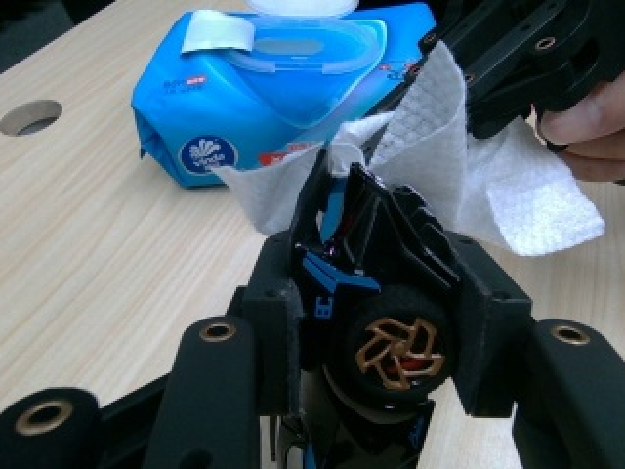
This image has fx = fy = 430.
From where the camera is, is the spot at pixel <377, 415> the more distant one compared to the spot at pixel <624, 86>? True or false?
Answer:
False.
From where the camera is, is the spot at pixel <124, 122> the more distant one compared to the spot at pixel <274, 370>? True or false?
Answer:
True.
From where the camera is, is the spot at pixel <489, 86> the more distant one compared to the spot at pixel <411, 266>? True or false?
Answer:
True.
